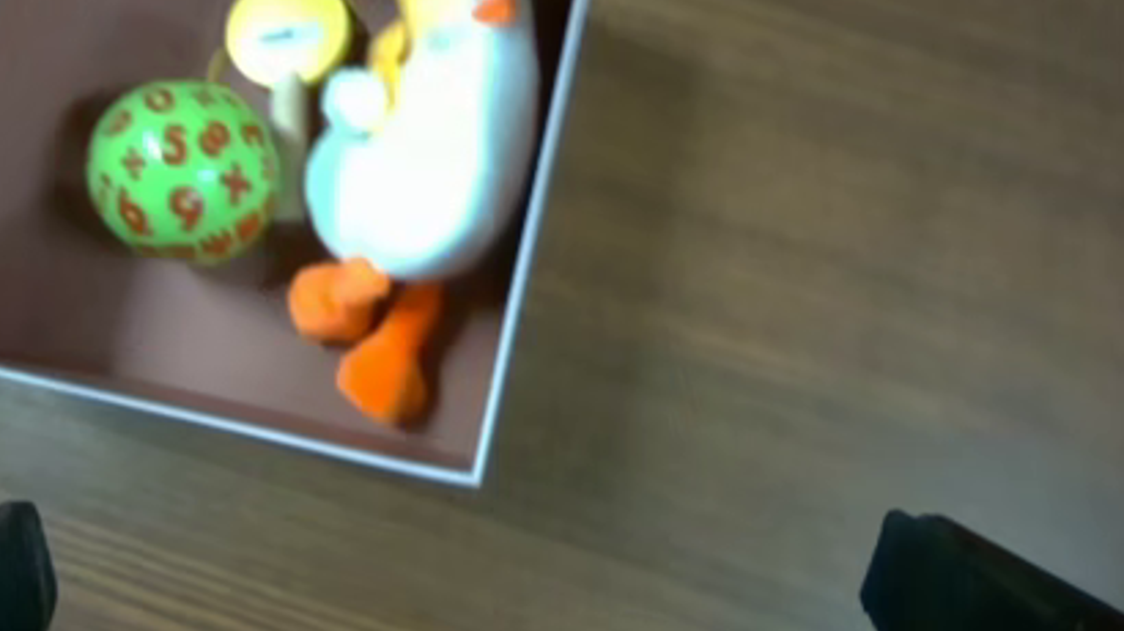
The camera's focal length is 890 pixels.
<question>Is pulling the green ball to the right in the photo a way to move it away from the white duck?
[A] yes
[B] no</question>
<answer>[B]</answer>
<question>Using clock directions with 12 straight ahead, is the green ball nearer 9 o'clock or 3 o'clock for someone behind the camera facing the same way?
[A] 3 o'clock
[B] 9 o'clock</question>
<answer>[B]</answer>
